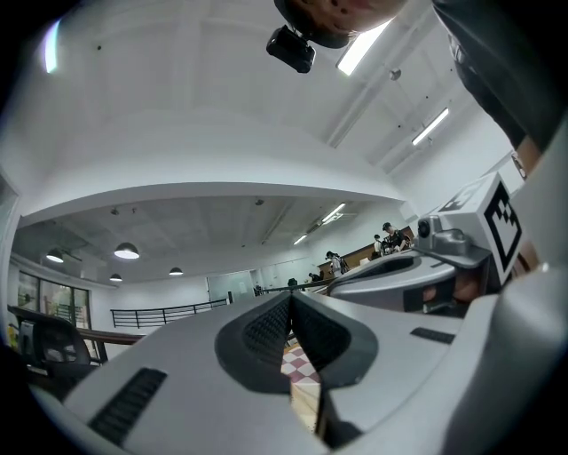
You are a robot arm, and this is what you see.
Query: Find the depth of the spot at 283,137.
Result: Estimated at 2.14 meters.
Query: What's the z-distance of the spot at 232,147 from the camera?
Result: I'd estimate 1.54 meters.
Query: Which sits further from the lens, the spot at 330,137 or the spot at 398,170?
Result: The farther one is the spot at 398,170.
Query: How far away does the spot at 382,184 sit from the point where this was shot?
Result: Roughly 3.38 meters.
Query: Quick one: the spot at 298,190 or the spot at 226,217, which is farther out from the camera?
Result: The spot at 226,217, I'd say.
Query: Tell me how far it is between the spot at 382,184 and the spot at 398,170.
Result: It's about 1.24 meters.
